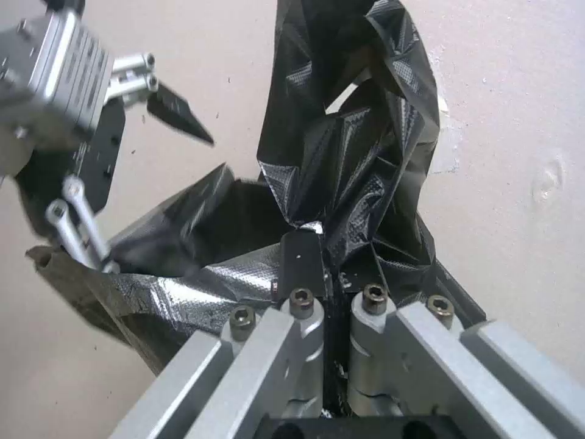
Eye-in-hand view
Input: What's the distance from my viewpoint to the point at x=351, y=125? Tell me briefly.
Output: The camera is separated from the point at x=351, y=125 by 13.5cm.
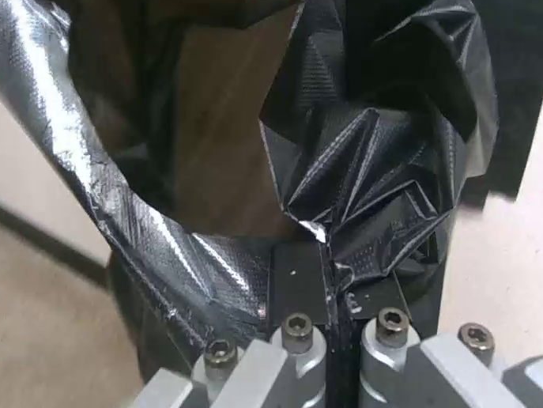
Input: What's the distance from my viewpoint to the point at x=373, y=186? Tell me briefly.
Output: The camera is separated from the point at x=373, y=186 by 12.8cm.
